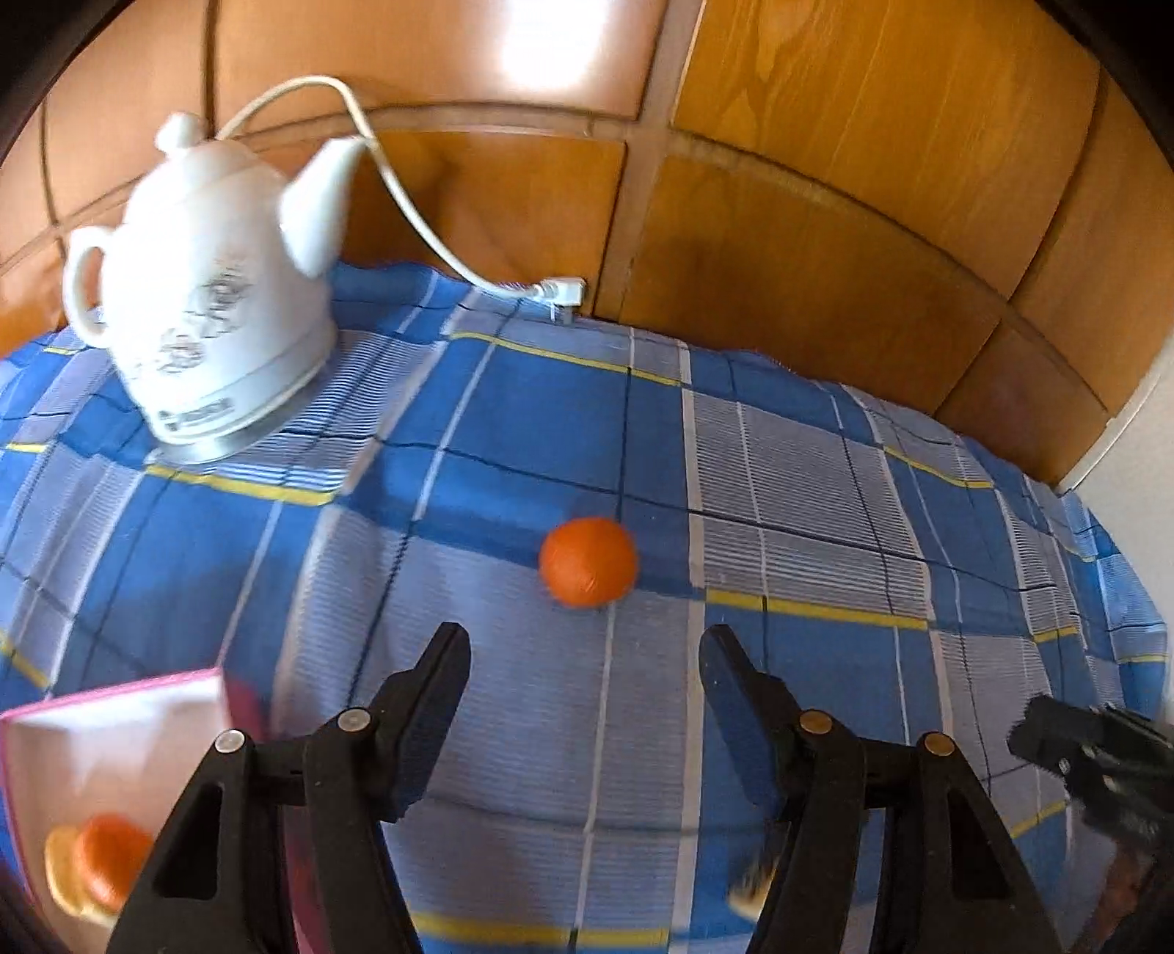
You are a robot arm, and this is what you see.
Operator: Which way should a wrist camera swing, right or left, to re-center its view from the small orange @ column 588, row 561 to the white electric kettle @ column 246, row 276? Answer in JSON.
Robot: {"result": "left"}
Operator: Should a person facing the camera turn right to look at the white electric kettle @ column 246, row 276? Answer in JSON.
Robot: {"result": "yes"}
